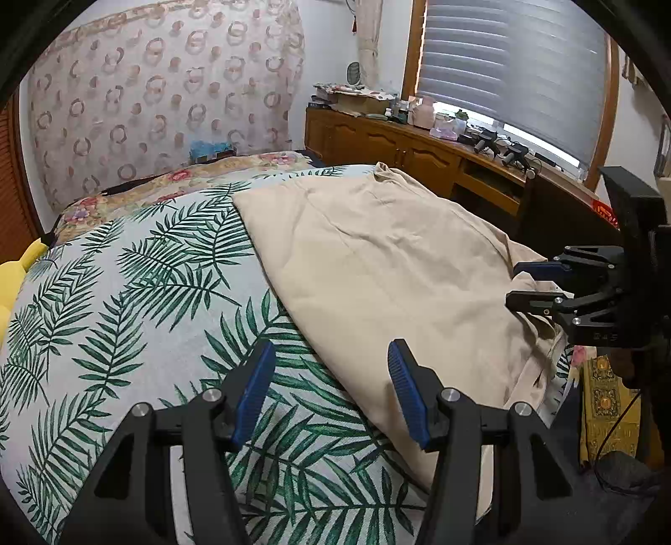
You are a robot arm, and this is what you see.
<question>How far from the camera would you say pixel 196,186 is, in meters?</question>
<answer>1.014 m.</answer>
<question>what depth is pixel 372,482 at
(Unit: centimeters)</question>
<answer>10.8 cm.</answer>
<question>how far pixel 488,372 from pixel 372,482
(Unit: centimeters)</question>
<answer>10.0 cm.</answer>
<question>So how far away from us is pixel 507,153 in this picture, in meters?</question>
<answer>1.015 m.</answer>
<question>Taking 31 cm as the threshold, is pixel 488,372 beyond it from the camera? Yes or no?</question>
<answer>No.</answer>
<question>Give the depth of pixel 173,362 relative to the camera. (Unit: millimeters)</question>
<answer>147 mm.</answer>
